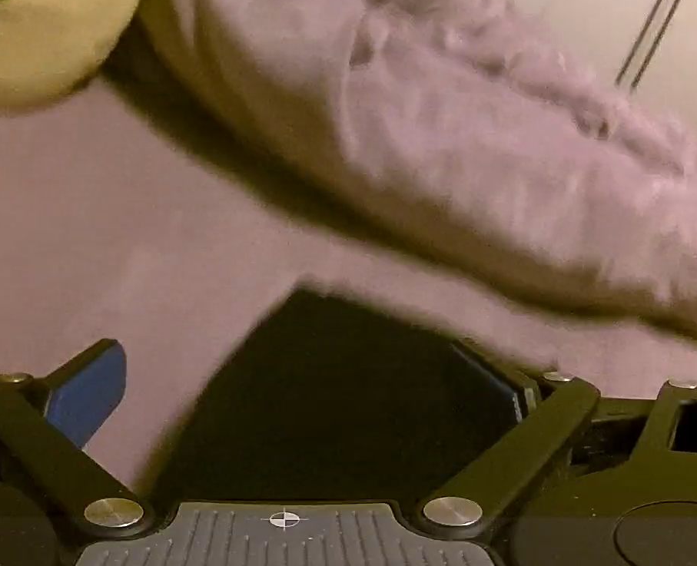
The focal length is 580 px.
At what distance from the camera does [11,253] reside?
290 millimetres

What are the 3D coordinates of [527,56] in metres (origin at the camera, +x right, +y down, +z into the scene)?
(0.272, -0.324, 0.777)

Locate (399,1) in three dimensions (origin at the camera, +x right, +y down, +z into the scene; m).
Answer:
(0.076, -0.379, 0.718)

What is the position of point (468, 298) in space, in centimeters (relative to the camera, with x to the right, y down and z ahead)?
(9.4, 1.3, 44.8)

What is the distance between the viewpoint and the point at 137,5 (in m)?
0.446

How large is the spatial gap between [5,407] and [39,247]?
258 millimetres

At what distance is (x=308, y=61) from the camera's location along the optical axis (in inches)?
15.73

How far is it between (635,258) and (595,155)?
106mm

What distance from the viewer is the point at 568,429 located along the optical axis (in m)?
0.086

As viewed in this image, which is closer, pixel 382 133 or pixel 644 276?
pixel 382 133

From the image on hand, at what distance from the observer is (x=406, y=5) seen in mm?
723

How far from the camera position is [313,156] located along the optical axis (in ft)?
1.388

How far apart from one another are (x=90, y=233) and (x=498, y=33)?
2.205 feet

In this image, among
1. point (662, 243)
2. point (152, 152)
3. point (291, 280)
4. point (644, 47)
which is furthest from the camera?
point (644, 47)

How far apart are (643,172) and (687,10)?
1.694 meters

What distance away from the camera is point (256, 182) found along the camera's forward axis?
45.2 centimetres

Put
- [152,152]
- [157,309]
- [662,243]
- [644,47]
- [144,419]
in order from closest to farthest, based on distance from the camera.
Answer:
[144,419] < [157,309] < [152,152] < [662,243] < [644,47]

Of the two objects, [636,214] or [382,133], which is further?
[636,214]

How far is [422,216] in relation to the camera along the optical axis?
17.10 inches

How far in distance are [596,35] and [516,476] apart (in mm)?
2125

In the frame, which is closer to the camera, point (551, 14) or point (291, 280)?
point (291, 280)

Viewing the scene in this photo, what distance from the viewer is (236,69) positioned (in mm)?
418

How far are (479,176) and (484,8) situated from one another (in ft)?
1.574
